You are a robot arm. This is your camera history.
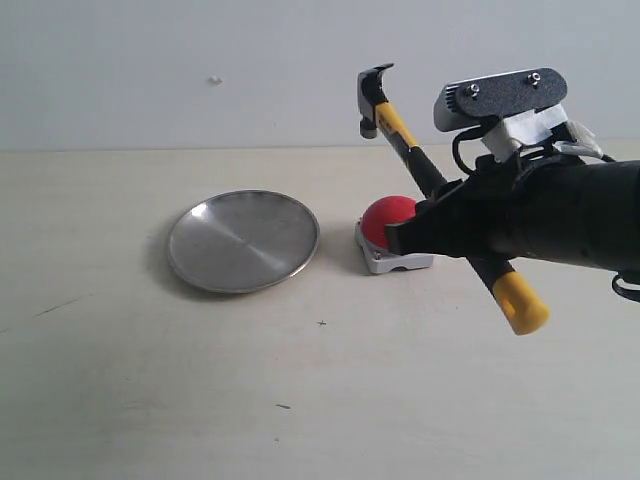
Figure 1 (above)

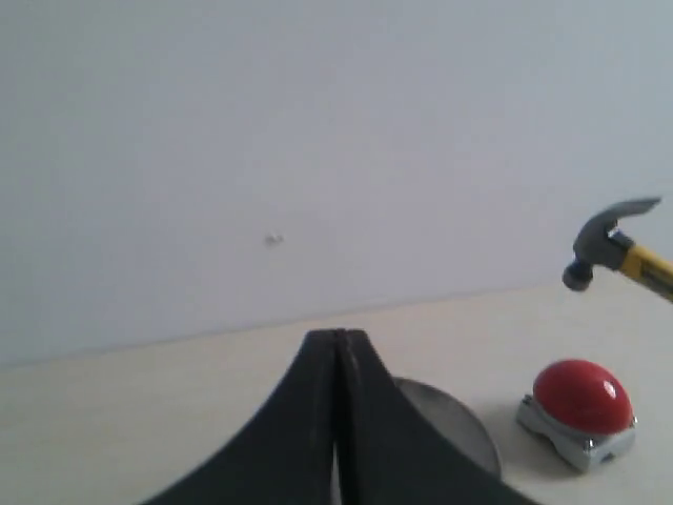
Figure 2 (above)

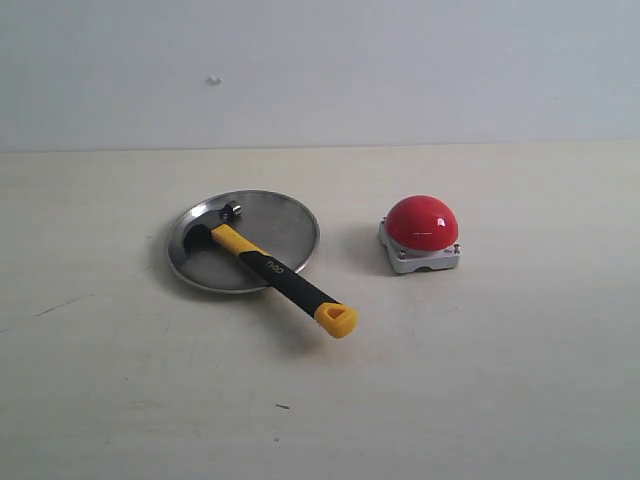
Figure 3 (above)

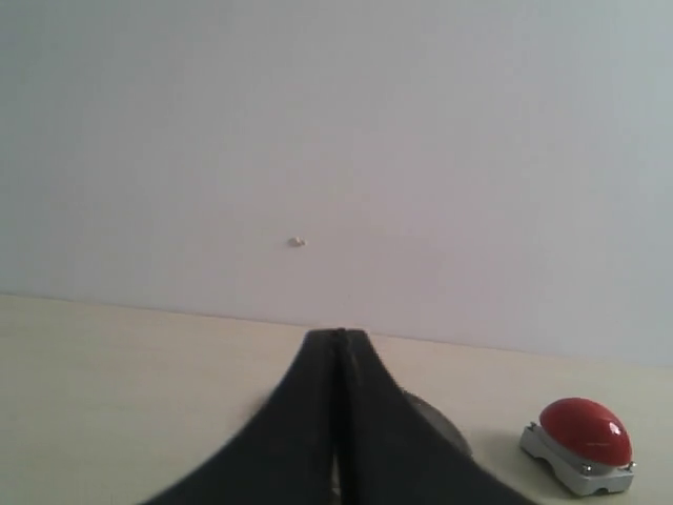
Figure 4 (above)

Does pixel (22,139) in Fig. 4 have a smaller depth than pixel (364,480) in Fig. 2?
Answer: No
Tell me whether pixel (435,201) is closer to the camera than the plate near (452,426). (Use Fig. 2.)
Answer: No
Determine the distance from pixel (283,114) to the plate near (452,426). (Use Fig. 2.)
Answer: 0.387 meters
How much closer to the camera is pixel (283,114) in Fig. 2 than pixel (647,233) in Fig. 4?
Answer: 0.210 meters
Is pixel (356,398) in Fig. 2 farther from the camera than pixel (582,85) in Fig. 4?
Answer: No
